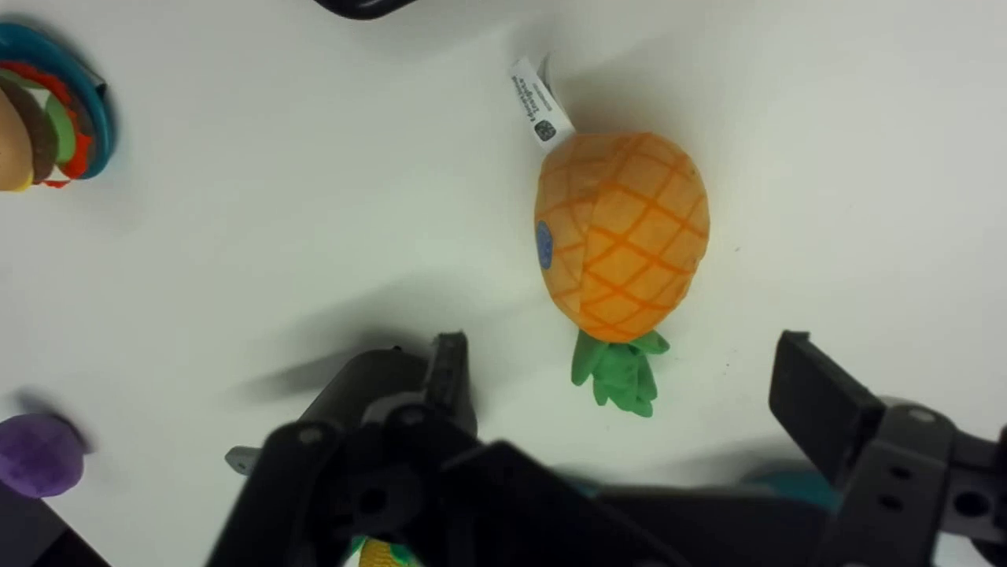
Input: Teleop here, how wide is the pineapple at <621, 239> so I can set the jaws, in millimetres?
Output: 76
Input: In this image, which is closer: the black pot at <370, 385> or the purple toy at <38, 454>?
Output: black pot
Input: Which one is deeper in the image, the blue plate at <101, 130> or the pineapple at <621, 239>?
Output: blue plate
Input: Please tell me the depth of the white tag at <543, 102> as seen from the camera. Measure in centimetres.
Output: 26.9
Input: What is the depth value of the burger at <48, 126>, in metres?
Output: 0.350
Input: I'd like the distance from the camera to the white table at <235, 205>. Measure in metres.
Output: 0.385
